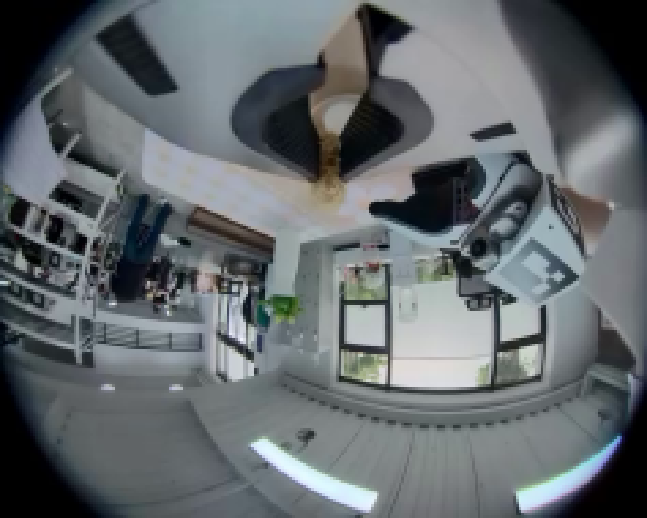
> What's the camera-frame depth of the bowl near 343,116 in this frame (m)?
0.17 meters
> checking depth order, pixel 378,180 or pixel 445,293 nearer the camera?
pixel 378,180
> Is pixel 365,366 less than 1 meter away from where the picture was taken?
no
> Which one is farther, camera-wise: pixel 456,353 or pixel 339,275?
pixel 339,275
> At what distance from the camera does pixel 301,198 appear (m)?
0.37 meters
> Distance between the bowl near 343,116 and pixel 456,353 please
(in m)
2.90 meters
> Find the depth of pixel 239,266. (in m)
3.01 meters
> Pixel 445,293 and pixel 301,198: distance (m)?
2.56 meters
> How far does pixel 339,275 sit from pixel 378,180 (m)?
2.63 meters
